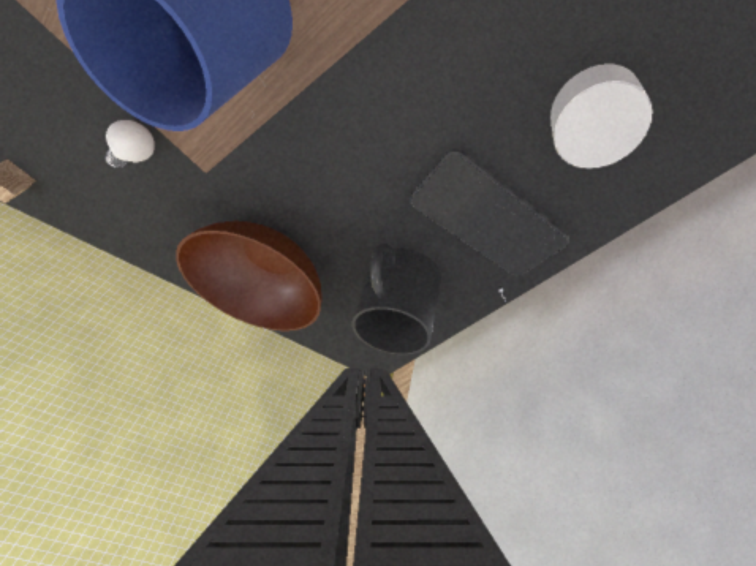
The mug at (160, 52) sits 25.7cm from the gripper's fingertips.
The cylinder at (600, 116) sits 23.1cm from the gripper's fingertips.
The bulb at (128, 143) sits 34.8cm from the gripper's fingertips.
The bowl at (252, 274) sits 40.3cm from the gripper's fingertips.
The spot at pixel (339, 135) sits 26.0cm from the gripper's fingertips.
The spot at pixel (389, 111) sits 24.4cm from the gripper's fingertips.
